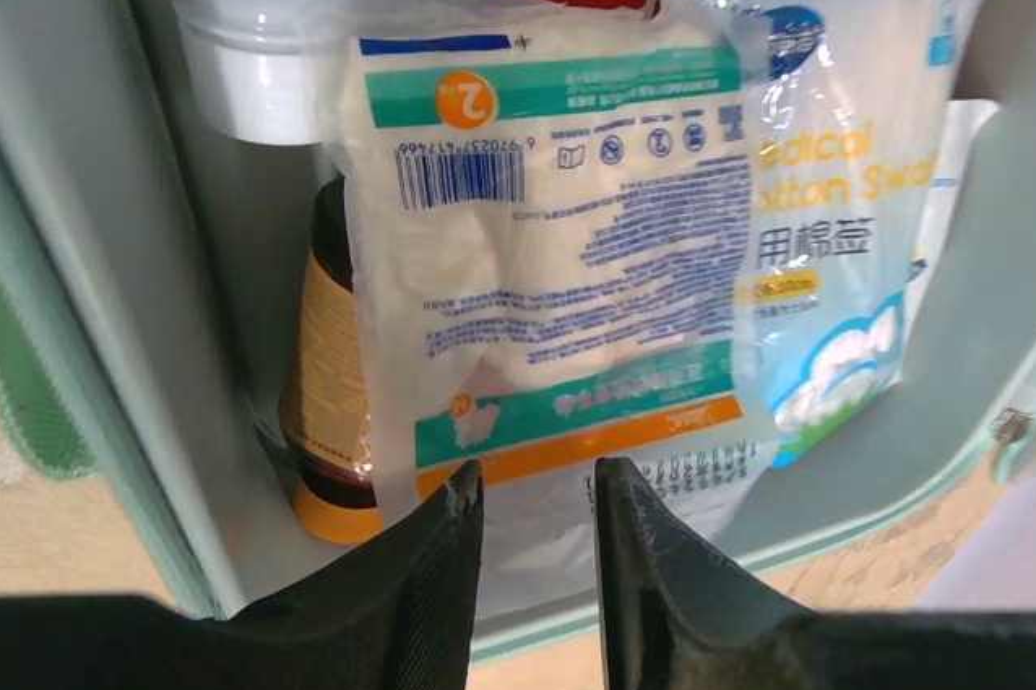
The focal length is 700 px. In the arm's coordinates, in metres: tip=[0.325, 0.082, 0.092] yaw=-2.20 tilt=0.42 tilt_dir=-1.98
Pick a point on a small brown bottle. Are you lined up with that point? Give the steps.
Small brown bottle: pixel (322, 411)
Spot straight below the gripper: (537, 443)
Error right in the picture ≈ -0.042 m
Error up in the picture ≈ 0.000 m
Picture right, in the arm's axes = (cos(yaw), sin(yaw)) = (cos(-2.20), sin(-2.20)) = (-0.589, -0.808)
Picture up, in the arm's axes = (-sin(yaw), cos(yaw)) = (0.808, -0.589)
Move = error right × picture right + error up × picture up = -0.042 × (-0.589, -0.808) + 0.000 × (0.808, -0.589) = (0.025, 0.034) m
Goal = tip + move = (0.325, 0.082) + (0.025, 0.034) = (0.350, 0.116) m
Length of the move = √(0.025² + 0.034²) = 0.042 m
Lined up (within 0.02 m)? 0.042 ≥ 0.02, so no
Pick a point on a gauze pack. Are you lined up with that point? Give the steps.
Gauze pack: pixel (533, 119)
Spot straight below the gripper: (537, 443)
Error right in the picture ≈ 0.008 m
Error up in the picture ≈ 0.067 m
Picture right, in the arm's axes = (cos(yaw), sin(yaw)) = (cos(-2.20), sin(-2.20)) = (-0.589, -0.808)
Picture up, in the arm's axes = (-sin(yaw), cos(yaw)) = (0.808, -0.589)
Move = error right × picture right + error up × picture up = 0.008 × (-0.589, -0.808) + 0.067 × (0.808, -0.589) = (0.049, -0.046) m
Goal = tip + move = (0.325, 0.082) + (0.049, -0.046) = (0.374, 0.036) m
Length of the move = √(0.049² + (-0.046)²) = 0.067 m
Lined up (within 0.02 m)? 0.067 ≥ 0.02, so no
